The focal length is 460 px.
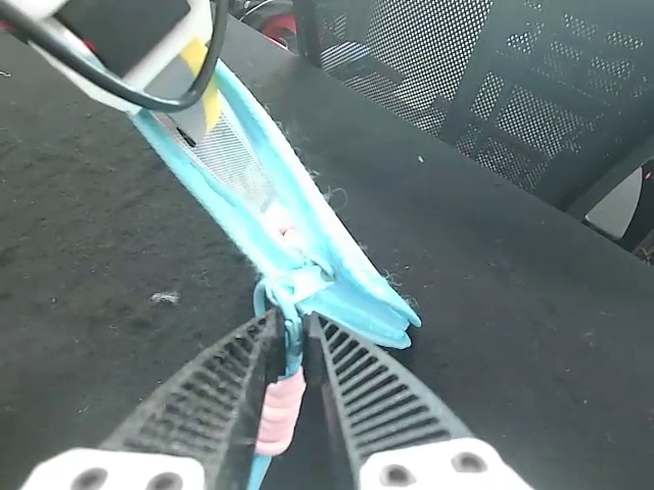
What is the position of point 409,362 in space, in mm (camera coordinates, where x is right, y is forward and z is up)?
(57, 300, -80)

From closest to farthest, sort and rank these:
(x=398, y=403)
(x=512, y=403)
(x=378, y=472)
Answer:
(x=378, y=472) → (x=398, y=403) → (x=512, y=403)

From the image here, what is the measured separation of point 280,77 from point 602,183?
1.236 ft

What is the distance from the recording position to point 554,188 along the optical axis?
20.69 inches

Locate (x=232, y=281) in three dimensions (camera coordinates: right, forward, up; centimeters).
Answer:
(-6.1, 31.6, -2.9)

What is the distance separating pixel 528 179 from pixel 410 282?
0.27 meters

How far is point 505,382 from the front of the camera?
0.30 m

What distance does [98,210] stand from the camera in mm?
339

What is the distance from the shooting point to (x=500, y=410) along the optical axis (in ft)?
0.94

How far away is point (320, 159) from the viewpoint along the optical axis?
44.6cm

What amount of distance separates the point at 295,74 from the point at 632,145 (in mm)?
369

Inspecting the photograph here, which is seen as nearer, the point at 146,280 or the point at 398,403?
the point at 398,403

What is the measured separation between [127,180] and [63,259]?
90 mm

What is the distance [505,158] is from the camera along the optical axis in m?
0.53

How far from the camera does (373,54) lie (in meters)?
0.55

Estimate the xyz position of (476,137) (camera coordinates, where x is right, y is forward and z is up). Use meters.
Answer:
(0.179, 0.535, 0.118)

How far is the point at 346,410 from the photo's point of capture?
0.09m

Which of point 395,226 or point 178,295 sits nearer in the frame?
point 178,295

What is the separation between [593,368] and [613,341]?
0.126ft

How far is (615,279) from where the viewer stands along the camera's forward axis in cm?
40.3

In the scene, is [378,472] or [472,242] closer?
[378,472]

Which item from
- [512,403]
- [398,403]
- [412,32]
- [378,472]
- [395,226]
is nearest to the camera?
[378,472]

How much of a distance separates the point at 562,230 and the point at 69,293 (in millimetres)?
414
